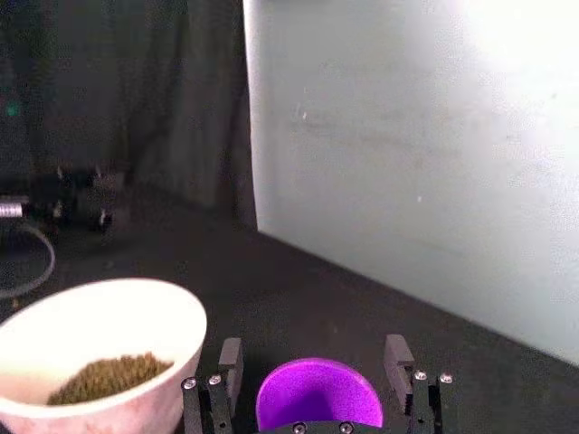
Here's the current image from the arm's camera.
pixel [263, 85] distance from viewpoint: 0.938 m
range to pixel [340, 135]: 0.809 m
additional distance pixel [127, 95] beyond pixel [246, 397]: 0.510 m
which farther pixel [277, 305] vs pixel [197, 310]: Pixel [277, 305]
range pixel [127, 95] to pixel [340, 239]: 0.601 m
measured depth of pixel [340, 239]: 0.876 m
dist pixel [246, 397] to pixel [197, 310]: 0.091 m
